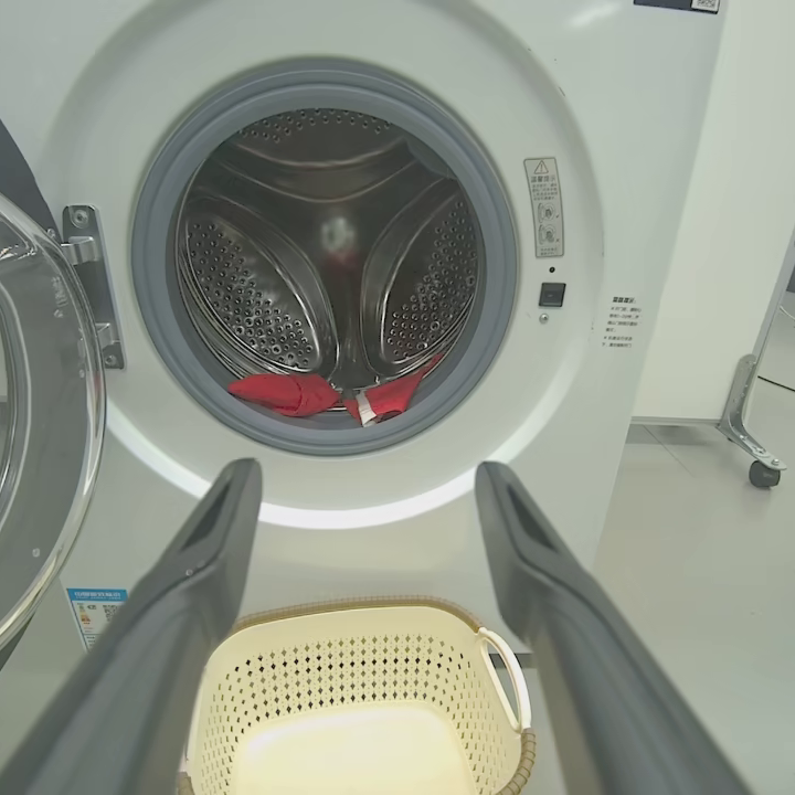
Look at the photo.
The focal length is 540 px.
- To line the metal latch at (81, 244) up horizontally with the grey rubber seal at (296, 84) in the image, which way should it not slide, left or right?
A: right B: left
- B
- Which way should the camera pan to push the metal latch at (81, 244) further from the centre of the view, right or left?
A: right B: left
- A
- In a horizontally flipped print of this photo, which half, left or right, should you tell a friend to check for the washing machine at (169, 197)?
A: left B: right
- B
